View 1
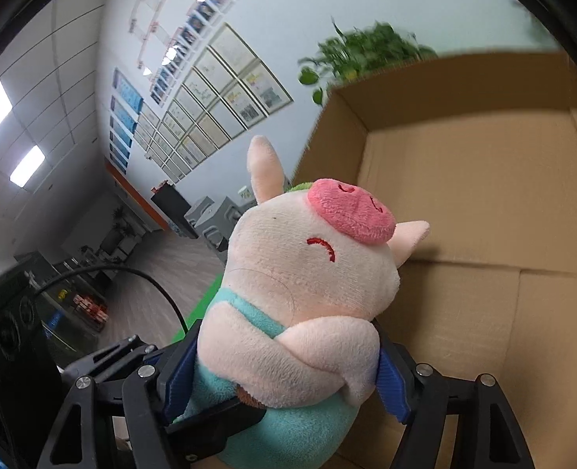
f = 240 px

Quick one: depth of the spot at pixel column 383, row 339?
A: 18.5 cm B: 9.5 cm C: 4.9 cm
B: 9.5 cm
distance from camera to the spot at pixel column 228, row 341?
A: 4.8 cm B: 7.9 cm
B: 7.9 cm
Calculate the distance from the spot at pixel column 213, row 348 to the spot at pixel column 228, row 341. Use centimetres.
0.7 cm
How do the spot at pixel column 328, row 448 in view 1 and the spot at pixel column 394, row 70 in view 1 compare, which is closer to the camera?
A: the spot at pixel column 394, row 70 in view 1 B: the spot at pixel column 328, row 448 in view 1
B: the spot at pixel column 328, row 448 in view 1
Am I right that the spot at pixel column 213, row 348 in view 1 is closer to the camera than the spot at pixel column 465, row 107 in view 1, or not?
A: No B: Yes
B: Yes
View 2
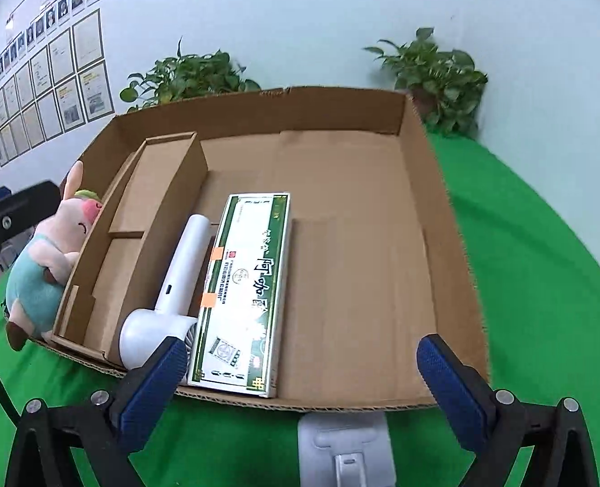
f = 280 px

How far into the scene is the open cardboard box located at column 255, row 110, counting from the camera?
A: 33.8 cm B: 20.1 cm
A: 33.8 cm
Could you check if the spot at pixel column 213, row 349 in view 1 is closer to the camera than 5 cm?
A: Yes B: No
B: No
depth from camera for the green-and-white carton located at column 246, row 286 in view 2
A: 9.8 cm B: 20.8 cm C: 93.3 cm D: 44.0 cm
B: 20.8 cm
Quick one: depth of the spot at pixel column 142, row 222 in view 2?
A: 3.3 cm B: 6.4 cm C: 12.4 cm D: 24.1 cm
D: 24.1 cm
